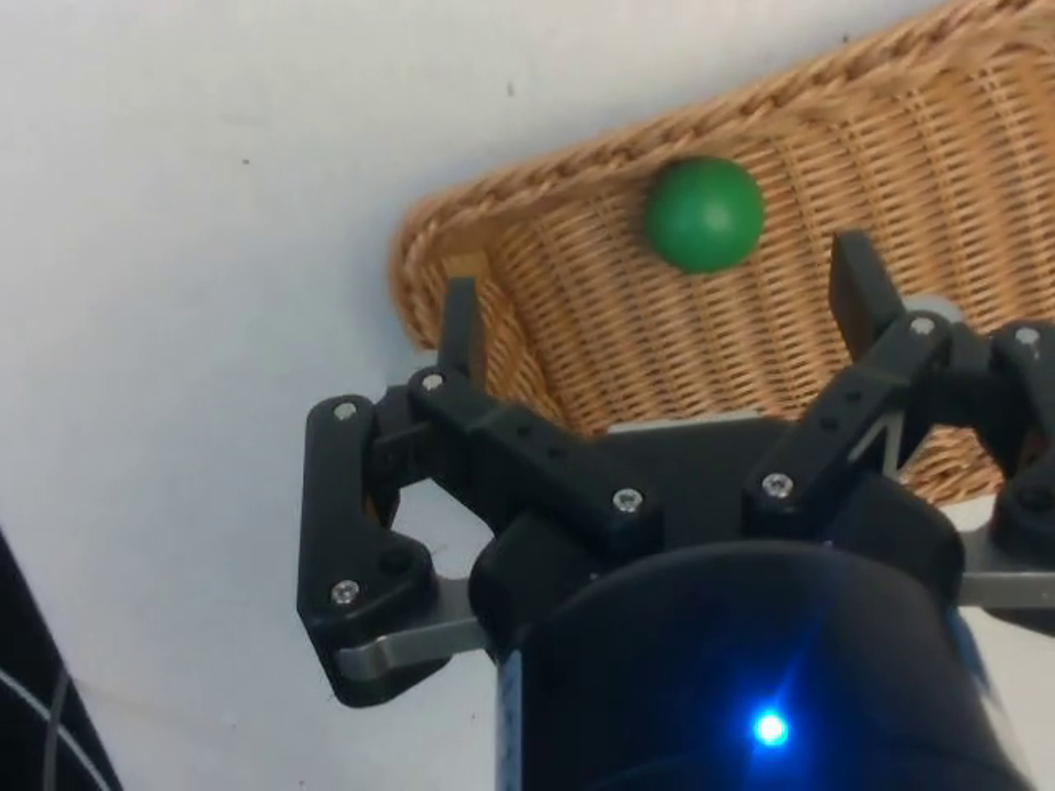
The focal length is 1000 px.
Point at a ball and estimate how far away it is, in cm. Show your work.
Position in the image: (701, 215)
Opposite edges: (645, 215), (765, 215)
Span in pixels = 765 - 645 = 120 px
Physical span ≈ 4.4 cm
Depth = focal length * physical span / span in pixels = 1000 * 4.4 / 120 = 36.7 cm
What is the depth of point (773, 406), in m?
0.446
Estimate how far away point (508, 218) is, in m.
0.375
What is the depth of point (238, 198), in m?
0.424
